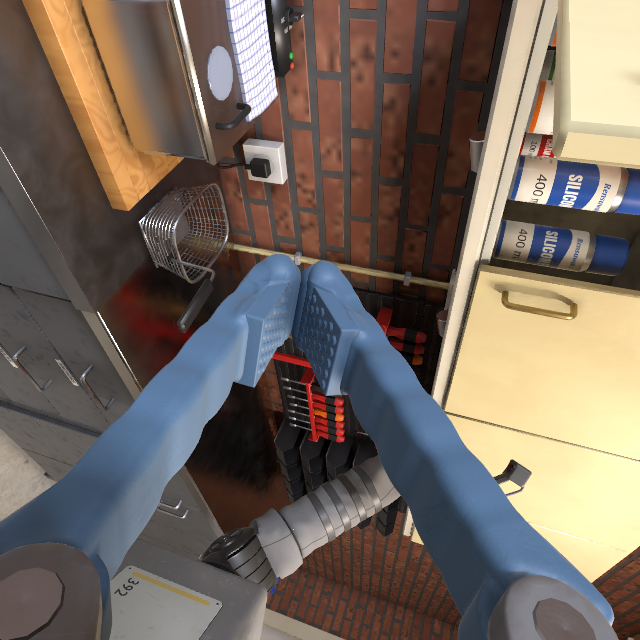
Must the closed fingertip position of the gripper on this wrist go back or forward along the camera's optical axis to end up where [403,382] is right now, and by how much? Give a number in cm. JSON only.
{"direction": "back", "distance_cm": 5.3}

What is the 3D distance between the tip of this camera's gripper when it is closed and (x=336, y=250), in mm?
998

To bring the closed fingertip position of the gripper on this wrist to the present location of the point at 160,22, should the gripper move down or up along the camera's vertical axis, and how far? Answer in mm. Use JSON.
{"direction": "up", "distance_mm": 361}

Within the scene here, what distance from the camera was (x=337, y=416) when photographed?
4.939ft

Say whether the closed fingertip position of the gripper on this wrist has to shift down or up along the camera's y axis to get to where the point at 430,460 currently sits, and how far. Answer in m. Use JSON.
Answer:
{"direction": "down", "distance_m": 0.040}

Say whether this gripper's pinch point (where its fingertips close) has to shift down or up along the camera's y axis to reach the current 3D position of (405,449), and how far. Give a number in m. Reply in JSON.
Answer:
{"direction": "down", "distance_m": 0.040}

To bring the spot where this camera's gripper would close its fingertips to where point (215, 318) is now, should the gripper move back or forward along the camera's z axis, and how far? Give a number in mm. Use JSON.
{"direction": "back", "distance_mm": 43}

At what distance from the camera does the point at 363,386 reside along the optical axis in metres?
0.13

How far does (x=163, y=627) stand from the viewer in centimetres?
61.2

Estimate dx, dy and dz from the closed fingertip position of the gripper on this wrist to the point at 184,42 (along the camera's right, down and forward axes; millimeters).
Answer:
(-162, -340, 421)

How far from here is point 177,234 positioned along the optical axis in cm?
98.4

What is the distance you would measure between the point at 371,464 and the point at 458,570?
33.91 inches

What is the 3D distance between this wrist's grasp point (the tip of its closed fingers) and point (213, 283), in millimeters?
1042

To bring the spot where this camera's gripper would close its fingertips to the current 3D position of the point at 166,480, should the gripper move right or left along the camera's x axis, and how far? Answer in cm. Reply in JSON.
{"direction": "left", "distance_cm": 2.5}

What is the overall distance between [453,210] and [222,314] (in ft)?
3.02

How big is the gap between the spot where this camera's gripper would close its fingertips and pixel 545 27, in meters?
0.51

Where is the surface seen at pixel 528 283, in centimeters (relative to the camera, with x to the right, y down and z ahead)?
(31.8, -5.6, 72.4)

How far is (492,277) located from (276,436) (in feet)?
3.94

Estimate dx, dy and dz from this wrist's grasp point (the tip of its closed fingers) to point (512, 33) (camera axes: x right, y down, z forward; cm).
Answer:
(21.8, -30.2, 34.0)

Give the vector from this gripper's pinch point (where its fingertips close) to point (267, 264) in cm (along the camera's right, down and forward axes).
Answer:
(-0.8, -0.9, -1.9)
